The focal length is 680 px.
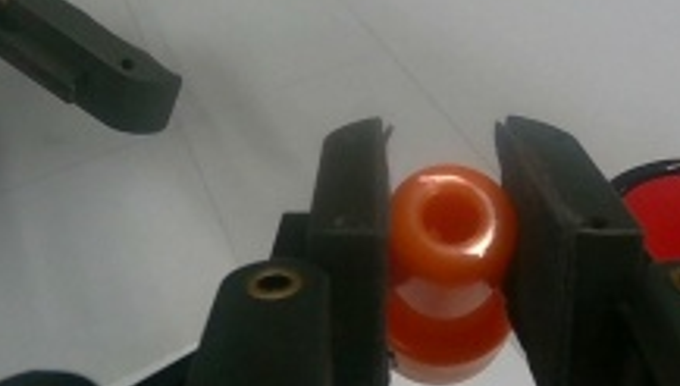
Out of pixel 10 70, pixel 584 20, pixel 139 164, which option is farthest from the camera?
pixel 10 70

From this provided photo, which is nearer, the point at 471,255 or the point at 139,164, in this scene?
the point at 471,255

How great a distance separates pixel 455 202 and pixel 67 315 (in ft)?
0.56

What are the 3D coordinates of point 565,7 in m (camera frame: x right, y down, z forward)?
(0.101, -0.083, 0.294)

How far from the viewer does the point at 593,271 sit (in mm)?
73

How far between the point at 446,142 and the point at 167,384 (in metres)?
0.19

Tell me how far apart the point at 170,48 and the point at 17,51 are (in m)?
0.17

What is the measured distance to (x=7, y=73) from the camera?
1.019 ft

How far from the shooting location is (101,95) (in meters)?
0.15

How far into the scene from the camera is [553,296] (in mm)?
77

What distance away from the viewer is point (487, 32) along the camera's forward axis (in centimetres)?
28.8

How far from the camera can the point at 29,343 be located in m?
0.21

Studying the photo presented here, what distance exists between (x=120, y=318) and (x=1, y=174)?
0.09m

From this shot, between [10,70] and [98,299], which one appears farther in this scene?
[10,70]

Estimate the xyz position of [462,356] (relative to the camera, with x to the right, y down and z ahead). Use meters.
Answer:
(0.017, 0.023, 0.096)

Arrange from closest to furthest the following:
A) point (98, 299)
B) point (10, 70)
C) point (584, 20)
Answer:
point (98, 299)
point (584, 20)
point (10, 70)

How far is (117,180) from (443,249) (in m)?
0.20

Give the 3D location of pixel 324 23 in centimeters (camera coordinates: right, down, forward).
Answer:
(-0.7, -7.8, 30.8)

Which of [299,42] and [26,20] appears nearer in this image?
[26,20]

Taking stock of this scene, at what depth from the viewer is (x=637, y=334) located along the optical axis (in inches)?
2.75

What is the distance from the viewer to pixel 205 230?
235 millimetres

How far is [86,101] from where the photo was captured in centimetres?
15.4
